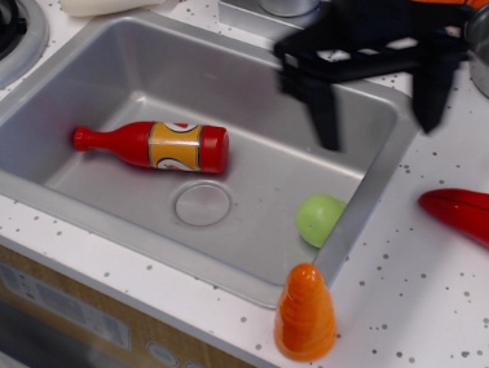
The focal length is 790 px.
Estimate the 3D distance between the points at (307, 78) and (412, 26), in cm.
5.6
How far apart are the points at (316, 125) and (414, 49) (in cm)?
6.2
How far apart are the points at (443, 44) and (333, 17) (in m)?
0.06
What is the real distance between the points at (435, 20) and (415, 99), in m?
0.06
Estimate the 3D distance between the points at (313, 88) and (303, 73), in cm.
0.9
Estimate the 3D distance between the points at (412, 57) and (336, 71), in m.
0.04
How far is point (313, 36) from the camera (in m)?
0.38
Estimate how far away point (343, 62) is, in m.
0.39
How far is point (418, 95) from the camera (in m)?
0.42
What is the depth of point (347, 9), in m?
0.36
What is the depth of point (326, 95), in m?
0.39
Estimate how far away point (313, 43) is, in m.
0.38
